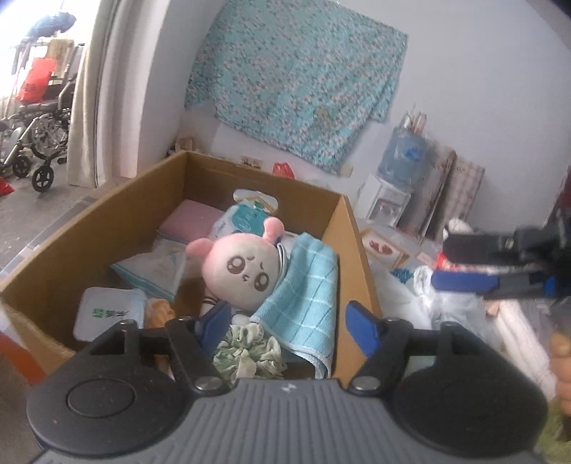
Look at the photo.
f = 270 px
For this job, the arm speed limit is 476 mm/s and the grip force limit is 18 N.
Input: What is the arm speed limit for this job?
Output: 476 mm/s
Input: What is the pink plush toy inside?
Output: The pink plush toy is inside an open cardboard box.
Input: how far is it the point seen at 303,289 to the cardboard box seen at 352,228
Output: ~10.0 centimetres
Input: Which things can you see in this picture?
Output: There is a cardboard box, a pink plush toy, a light blue cloth, some clear plastic packaging, a water dispenser with a large bottle, a wheelchair, curtains and a black gripper.
Input: How far from the camera would you say the green scrunchie seen at 250,352 is?
Output: Looks like 23.5 centimetres.
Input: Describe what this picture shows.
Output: A black gripper is in front of an open cardboard box holding a plush toy, a cloth and other mixed items, in a room with a water dispenser, curtains and a wheelchair in the background.
Input: How far back from the lens is the white lidded tub seen at 109,314?
Output: 18.5 centimetres.
